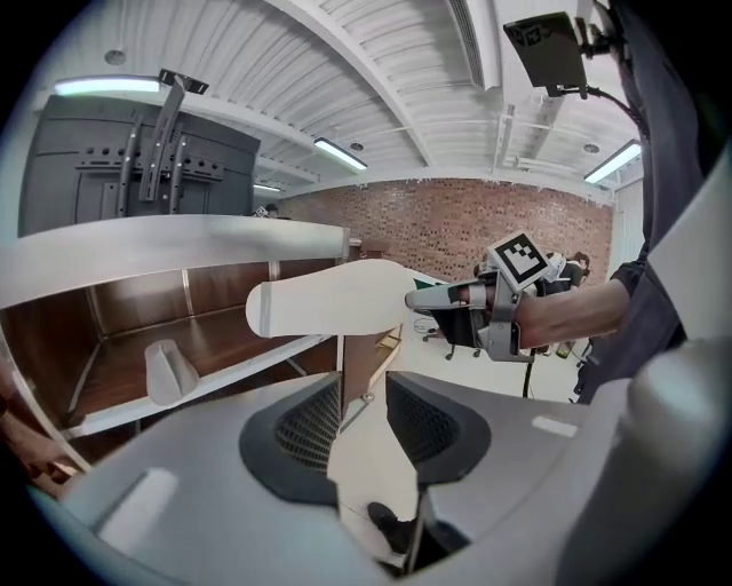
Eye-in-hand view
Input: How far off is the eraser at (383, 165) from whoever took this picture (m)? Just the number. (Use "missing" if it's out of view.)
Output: missing
Input: How far away does point (415, 246) sit from the point where this was shot (m)? Just the number.
Output: 3.30
Input: Is a slipper in the frame? (Y/N)
Output: Y
